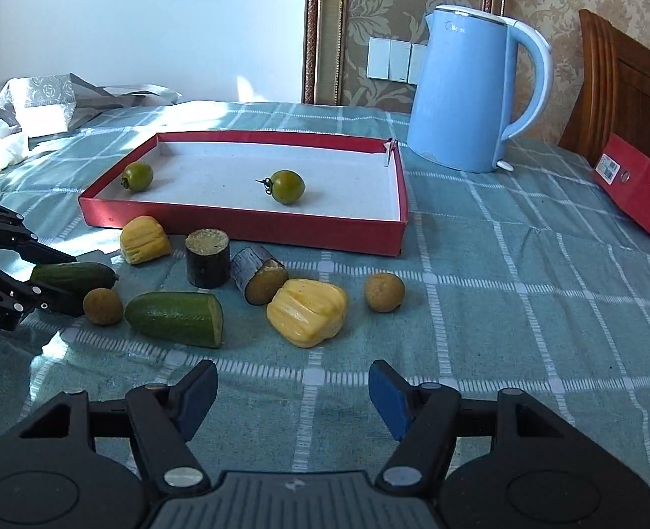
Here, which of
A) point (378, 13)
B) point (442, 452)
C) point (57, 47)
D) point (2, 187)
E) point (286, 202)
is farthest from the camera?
point (57, 47)

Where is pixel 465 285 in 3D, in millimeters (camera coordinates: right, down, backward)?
(120, 17, -303)

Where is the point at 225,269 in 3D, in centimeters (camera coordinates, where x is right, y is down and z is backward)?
(-7.4, 0.3, -27.2)

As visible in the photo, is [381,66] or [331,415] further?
[381,66]

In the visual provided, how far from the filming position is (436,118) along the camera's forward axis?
0.482m

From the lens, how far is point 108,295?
0.764ft

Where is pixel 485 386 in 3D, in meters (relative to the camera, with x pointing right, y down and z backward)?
(0.109, 0.080, -0.224)

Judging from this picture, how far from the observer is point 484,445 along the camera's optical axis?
17.6 centimetres

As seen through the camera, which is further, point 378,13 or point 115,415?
point 378,13

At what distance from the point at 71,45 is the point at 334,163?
0.841m

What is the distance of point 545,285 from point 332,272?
0.203 meters

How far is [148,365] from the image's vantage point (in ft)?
0.702

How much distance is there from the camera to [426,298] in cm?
28.6

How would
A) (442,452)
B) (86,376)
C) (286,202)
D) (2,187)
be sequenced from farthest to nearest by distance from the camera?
(2,187) → (286,202) → (86,376) → (442,452)

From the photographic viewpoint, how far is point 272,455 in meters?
0.179

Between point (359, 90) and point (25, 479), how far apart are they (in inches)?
31.86

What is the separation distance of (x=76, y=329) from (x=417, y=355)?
24.5 cm

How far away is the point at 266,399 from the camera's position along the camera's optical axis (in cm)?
20.7

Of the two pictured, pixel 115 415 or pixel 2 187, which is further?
pixel 2 187

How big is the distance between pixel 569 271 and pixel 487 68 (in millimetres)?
279

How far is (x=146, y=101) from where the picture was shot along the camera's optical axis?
71.8 cm

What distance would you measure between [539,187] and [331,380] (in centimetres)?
45.9

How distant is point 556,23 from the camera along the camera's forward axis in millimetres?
617
